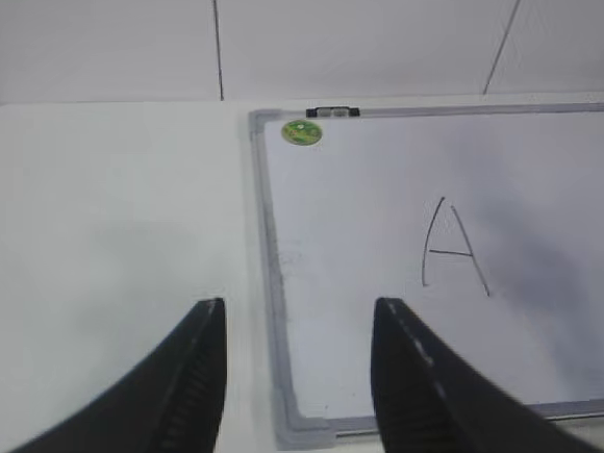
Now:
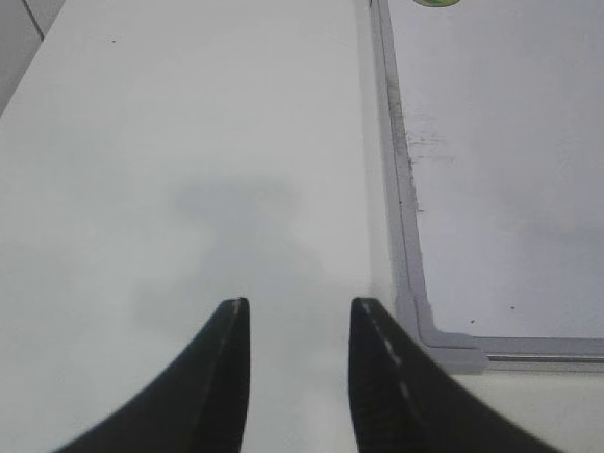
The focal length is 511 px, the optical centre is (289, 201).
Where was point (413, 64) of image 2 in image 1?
[285, 194]
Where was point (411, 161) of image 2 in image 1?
[283, 278]
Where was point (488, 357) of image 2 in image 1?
[336, 435]
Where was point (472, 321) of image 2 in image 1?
[326, 407]
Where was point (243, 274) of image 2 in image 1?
hidden
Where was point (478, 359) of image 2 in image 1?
[329, 437]
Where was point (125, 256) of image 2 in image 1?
[47, 376]
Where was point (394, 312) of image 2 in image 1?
[269, 405]
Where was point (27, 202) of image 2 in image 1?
out of view
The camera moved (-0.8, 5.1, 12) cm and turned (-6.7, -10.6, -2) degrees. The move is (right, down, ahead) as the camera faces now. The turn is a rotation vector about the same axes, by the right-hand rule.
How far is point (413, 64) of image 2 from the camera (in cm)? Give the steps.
In image 1: (285, 194)
Lens distortion: small
Corrected for the turn = (285, 194) rotated by (6.7, 10.6, 2) degrees = (382, 135)
Shift in y = 135 − 64 = 71 px
Pixels from centre = 135 − 201 = -66 px
Depth = (focal length × move down − pixels from centre × move ahead) / shift = (511 × 5.1 − (-66) × 12) / 71 = (2606.1 − (-792)) / 71 = 3398.1 / 71 = 47.9 cm
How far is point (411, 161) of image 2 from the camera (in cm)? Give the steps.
In image 1: (283, 278)
Lens distortion: small
Corrected for the turn = (283, 278) rotated by (6.7, 10.6, 2) degrees = (376, 220)
Shift in y = 220 − 161 = 59 px
Pixels from centre = 220 − 201 = 19 px
Depth = (focal length × move down − pixels from centre × move ahead) / shift = (511 × 5.1 − 19 × 12) / 59 = (2606.1 − 228) / 59 = 2378.1 / 59 = 40.3 cm
